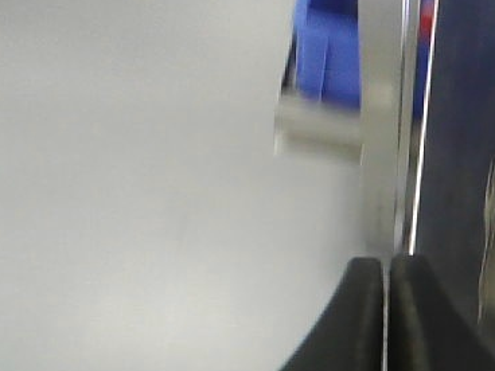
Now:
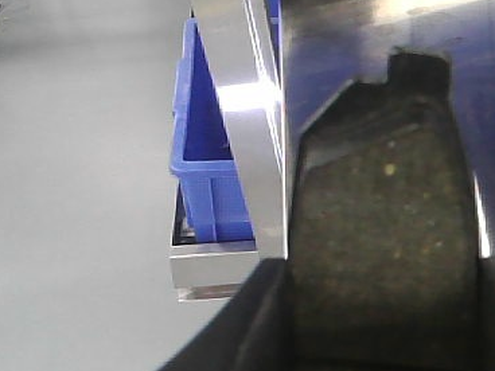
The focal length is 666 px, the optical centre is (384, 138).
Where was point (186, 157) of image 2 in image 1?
[310, 5]
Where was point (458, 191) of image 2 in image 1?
moved
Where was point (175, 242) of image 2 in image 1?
[282, 90]
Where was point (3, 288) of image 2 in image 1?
[114, 96]
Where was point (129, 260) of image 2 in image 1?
[231, 95]
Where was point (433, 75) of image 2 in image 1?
moved
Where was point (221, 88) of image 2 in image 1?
out of view
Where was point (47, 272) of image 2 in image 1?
[155, 90]
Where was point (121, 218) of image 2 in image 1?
[228, 54]
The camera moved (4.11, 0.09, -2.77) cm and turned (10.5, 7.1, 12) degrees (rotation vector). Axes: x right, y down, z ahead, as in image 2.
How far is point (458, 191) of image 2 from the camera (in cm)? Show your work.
Match in image 1: it moved, so can't triangulate
Estimated depth ≈ 10.8 cm
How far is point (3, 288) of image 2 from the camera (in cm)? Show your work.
Match in image 1: (114, 96)
Lens distortion: too large to triangulate
Estimated depth ≈ 139.2 cm
